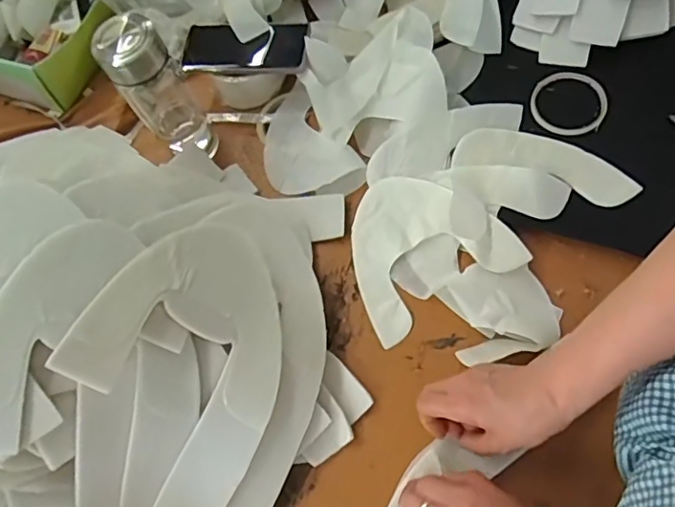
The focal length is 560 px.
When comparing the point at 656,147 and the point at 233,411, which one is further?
the point at 656,147

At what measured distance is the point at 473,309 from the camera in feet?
1.873

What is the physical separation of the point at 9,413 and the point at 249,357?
201mm

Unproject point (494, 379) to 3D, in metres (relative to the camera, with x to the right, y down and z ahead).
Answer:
(0.136, 0.109, 0.483)

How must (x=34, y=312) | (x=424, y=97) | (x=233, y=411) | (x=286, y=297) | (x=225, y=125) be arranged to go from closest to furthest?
(x=34, y=312), (x=233, y=411), (x=286, y=297), (x=424, y=97), (x=225, y=125)

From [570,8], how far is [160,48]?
467 mm

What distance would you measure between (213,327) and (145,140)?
316 millimetres

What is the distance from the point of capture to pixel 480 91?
66.7cm

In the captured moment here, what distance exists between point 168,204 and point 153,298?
0.445ft

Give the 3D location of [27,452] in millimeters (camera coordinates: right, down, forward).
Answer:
(-259, 166, 465)

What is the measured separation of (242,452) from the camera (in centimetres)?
51.7

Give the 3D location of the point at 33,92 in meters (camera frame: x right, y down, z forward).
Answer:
(-0.423, -0.225, 0.777)

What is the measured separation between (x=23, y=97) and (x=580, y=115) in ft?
2.486

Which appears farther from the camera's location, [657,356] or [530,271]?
[530,271]

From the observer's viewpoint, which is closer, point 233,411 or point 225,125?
point 233,411

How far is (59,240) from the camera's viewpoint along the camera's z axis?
0.484 metres

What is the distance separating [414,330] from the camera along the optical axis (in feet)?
1.974

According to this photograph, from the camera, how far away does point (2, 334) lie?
1.478ft

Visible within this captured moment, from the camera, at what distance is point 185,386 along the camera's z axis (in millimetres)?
504

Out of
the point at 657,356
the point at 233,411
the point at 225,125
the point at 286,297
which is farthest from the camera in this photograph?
the point at 225,125

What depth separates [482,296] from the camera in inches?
22.83

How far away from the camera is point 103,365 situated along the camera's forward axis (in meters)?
0.454

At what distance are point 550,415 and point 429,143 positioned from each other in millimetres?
334
